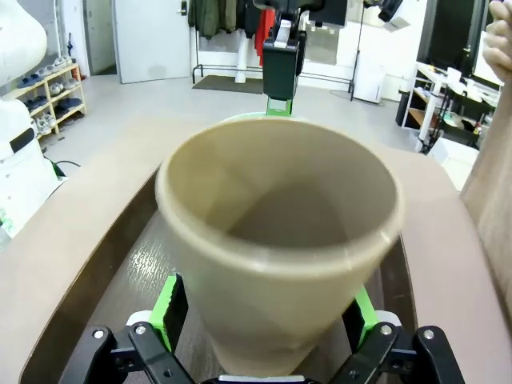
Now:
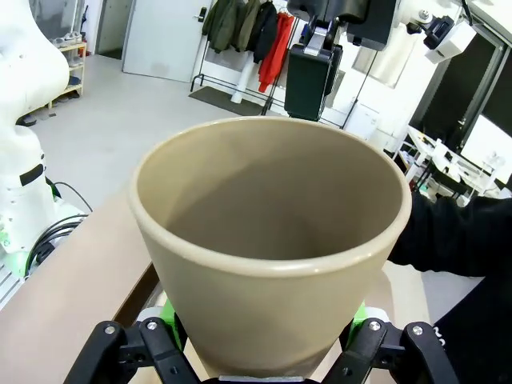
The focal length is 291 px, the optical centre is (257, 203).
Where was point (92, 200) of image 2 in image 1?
hidden
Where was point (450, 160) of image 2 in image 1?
[465, 84]
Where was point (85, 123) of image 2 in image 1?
[95, 137]
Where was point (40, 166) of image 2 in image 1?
[30, 131]
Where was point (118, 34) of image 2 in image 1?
[108, 52]
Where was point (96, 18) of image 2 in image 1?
[82, 43]
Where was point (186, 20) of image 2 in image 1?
[169, 17]
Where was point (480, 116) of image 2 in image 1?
[482, 33]
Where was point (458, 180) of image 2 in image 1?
[479, 100]
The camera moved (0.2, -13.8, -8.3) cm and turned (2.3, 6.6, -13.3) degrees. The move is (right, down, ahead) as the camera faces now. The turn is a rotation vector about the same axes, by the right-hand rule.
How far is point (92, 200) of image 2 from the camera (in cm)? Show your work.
In image 1: hidden, so can't triangulate
Estimated depth ≈ 160.4 cm
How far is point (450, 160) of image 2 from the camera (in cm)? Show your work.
In image 1: (465, 84)
Lens distortion: too large to triangulate
Estimated depth ≈ 227.5 cm
